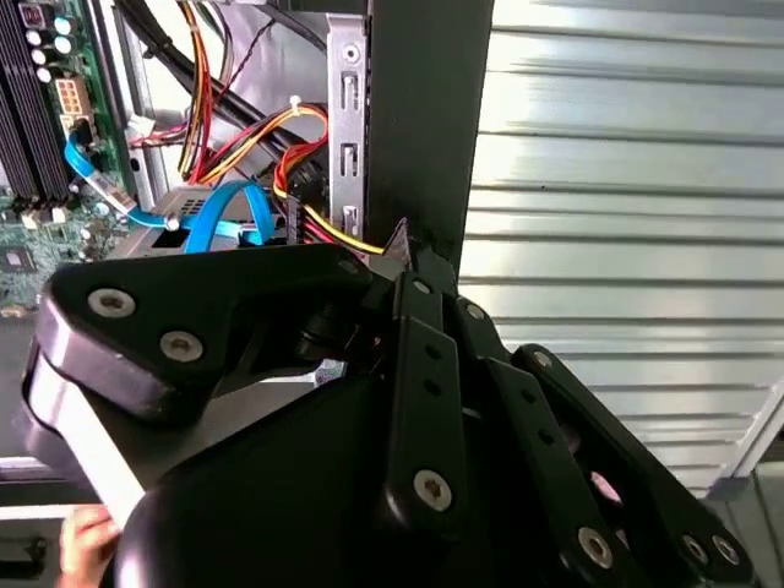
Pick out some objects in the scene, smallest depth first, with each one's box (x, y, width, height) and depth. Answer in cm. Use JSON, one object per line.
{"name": "red and yellow wire", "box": [273, 105, 110, 150], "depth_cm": 19.7}
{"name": "black cable", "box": [115, 0, 190, 162], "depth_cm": 22.1}
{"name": "red and yellow wire", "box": [179, 2, 34, 178], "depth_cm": 25.7}
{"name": "black cable", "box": [255, 4, 72, 51], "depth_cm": 27.2}
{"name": "green motherboard", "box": [0, 0, 132, 317], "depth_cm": 32.7}

